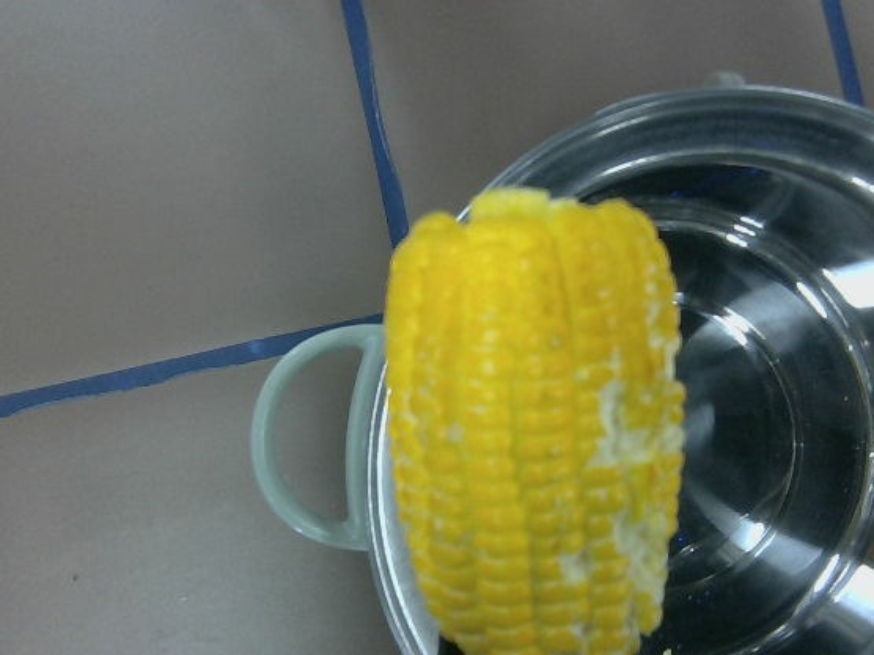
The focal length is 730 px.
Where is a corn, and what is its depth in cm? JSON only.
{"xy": [536, 393], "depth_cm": 10.3}
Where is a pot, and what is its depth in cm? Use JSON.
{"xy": [813, 223], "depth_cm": 27.4}
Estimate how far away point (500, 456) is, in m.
0.10
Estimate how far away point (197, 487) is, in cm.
35.4
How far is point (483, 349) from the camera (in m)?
0.10
